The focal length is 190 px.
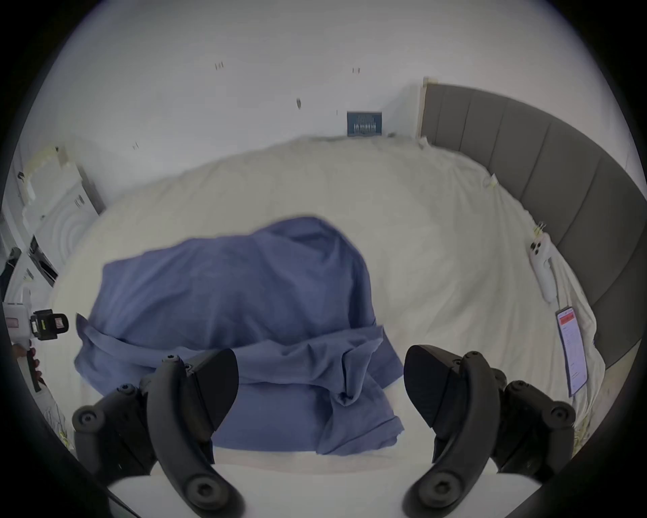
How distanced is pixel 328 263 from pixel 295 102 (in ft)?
2.798

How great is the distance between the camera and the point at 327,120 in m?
0.762

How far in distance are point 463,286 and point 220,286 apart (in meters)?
0.338

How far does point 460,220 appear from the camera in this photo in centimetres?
30.3

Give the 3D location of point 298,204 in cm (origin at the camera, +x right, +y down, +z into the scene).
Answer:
(-5.1, -11.0, 37.0)

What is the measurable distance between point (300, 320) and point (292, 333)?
0.65 inches

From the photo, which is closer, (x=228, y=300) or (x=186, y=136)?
(x=228, y=300)

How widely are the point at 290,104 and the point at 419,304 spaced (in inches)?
36.85

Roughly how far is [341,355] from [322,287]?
0.269ft

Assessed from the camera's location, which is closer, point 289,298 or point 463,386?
point 463,386

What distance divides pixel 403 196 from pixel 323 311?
29.1 cm

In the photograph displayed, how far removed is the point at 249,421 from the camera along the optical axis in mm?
145

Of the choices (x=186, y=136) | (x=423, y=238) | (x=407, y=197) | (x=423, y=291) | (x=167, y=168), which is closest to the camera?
(x=423, y=291)

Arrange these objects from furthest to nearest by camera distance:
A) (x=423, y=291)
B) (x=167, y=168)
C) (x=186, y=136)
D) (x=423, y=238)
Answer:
(x=167, y=168)
(x=186, y=136)
(x=423, y=238)
(x=423, y=291)

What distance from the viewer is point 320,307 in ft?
0.706

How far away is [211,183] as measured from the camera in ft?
1.700

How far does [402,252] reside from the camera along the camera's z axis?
0.891 ft

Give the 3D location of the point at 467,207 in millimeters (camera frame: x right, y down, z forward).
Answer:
(306, -112, 325)

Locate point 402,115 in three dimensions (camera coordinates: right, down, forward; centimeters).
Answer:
(39.8, -73.2, 74.2)

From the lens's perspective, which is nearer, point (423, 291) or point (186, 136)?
point (423, 291)

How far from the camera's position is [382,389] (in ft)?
0.543

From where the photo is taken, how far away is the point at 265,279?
237 mm

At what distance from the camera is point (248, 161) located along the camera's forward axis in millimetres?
619
